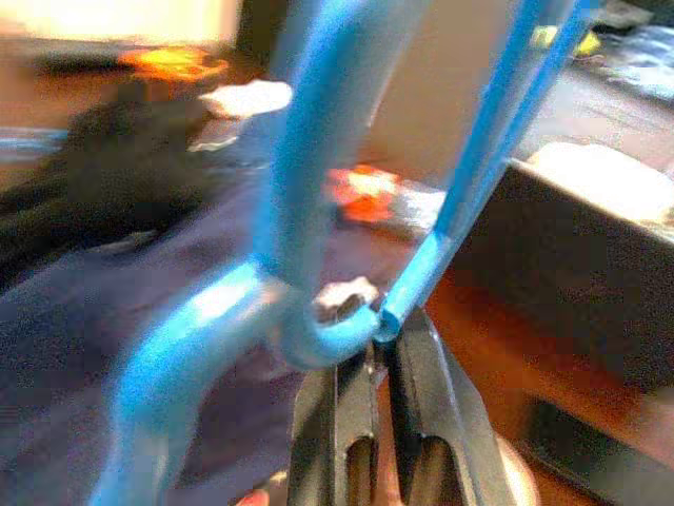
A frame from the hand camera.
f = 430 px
Looking at the spot at 314,411 and the spot at 118,414, the camera sits closer to the spot at 118,414.
The spot at 310,461 appears at a camera distance of 6.3 centimetres.
Judging by eye, the spot at 348,348 is 7.1 centimetres from the camera.
The distance from the spot at 348,348 to the spot at 120,281 is 21.6 centimetres.
The camera sees the spot at 120,281 at a depth of 24.5 centimetres.
Of the two, the spot at 225,480 and the spot at 573,487, the one nearest the camera is the spot at 225,480.
